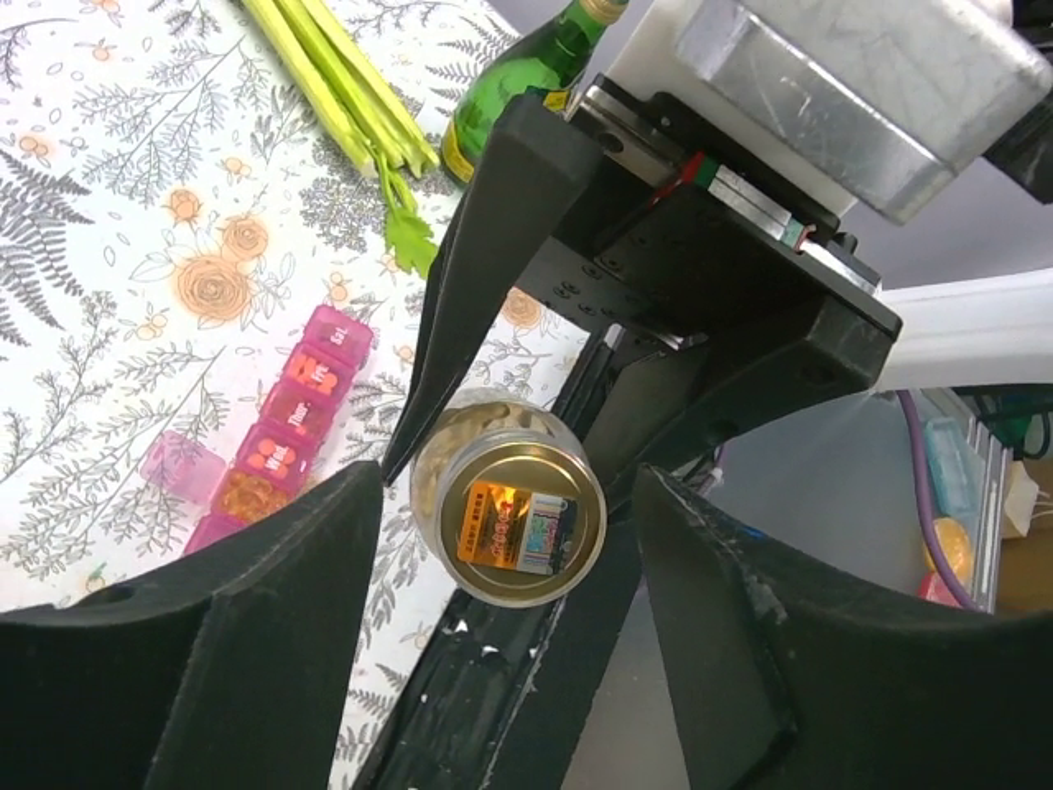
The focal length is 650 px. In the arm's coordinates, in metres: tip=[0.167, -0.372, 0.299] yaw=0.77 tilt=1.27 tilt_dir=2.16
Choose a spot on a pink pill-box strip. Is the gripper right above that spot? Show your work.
Pink pill-box strip: pixel (275, 456)
Spot straight below the gripper: (507, 479)
Gap right in the image: about -0.010 m
Gap up in the image: about 0.060 m
Image right, in the arm's axes = (cos(yaw), sin(yaw)) = (cos(0.77), sin(0.77)) = (0.718, 0.696)
Image up, in the arm's axes = (-sin(yaw), cos(yaw)) = (-0.696, 0.718)
Move = gap right * image right + gap up * image up = -0.010 * (0.718, 0.696) + 0.060 * (-0.696, 0.718) = (-0.049, 0.036) m
Goal = tip + move = (0.167, -0.372) + (-0.049, 0.036) = (0.118, -0.336) m
Length of the move = sqrt((-0.049)^2 + 0.036^2) = 0.061 m
Lined up (within 0.02 m)? 0.061 >= 0.02, so no
